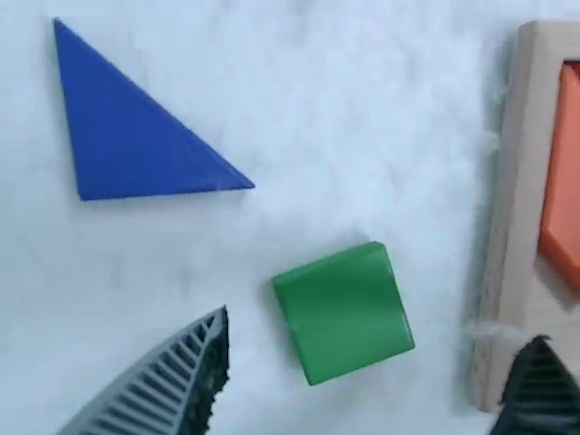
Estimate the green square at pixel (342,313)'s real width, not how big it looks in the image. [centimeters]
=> about 3.6 centimeters
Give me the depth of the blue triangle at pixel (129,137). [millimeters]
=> about 126 millimeters
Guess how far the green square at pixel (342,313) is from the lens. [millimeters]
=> about 140 millimeters
